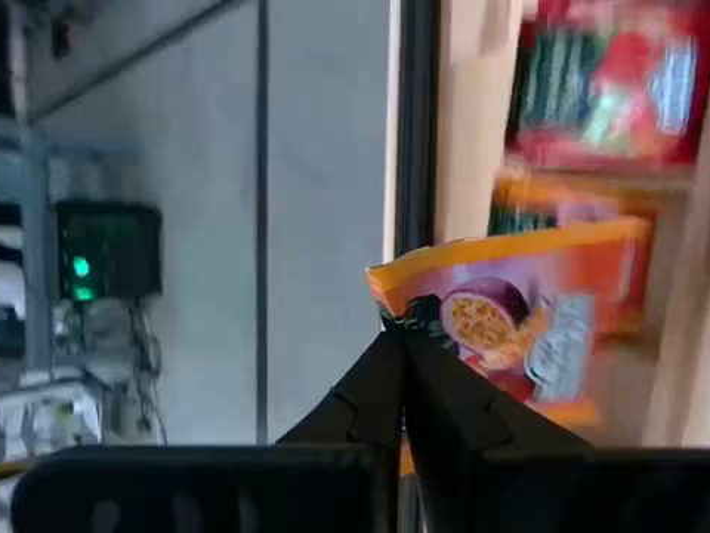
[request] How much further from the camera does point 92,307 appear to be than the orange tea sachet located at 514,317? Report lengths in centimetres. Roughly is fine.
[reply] Roughly 246 centimeters.
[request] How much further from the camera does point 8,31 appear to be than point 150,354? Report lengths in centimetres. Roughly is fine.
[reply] Roughly 78 centimeters.
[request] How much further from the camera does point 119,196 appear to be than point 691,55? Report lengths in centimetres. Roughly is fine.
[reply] Roughly 259 centimeters.
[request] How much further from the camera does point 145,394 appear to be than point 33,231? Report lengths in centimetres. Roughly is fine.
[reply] Roughly 49 centimeters.
